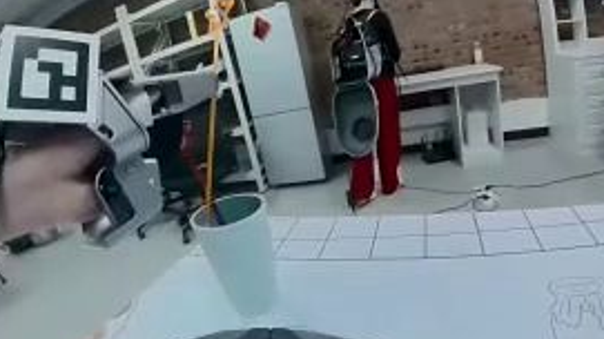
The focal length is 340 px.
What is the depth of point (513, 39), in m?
2.493
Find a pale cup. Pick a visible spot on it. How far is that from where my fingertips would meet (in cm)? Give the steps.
Where the fingertips would meet: pixel (252, 317), depth: about 10.7 cm
Pale cup: pixel (235, 246), depth: about 32.5 cm
Ahead = object depth - fingertip depth = 32.5 - 10.7 = 21.8 cm
Right of the fingertips: about -3.1 cm
Down from the fingertips: about 3.3 cm
Total distance = sqrt(ahead^2 + right^2 + down^2) = sqrt(21.8^2 + (-3.1)^2 + 3.3^2) = 22.3 cm
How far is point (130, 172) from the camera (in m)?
0.240
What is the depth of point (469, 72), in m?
2.347
